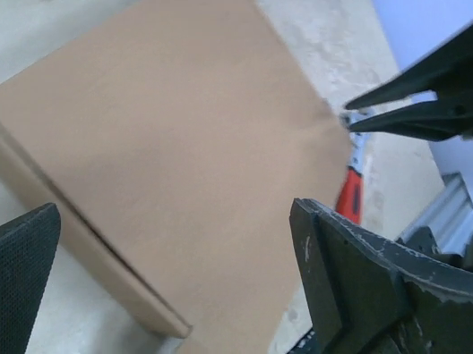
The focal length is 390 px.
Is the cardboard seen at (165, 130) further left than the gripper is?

Yes.

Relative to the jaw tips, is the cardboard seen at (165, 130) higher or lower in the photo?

Higher.

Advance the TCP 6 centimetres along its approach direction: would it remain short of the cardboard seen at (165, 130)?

Yes.

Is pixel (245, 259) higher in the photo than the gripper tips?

No.

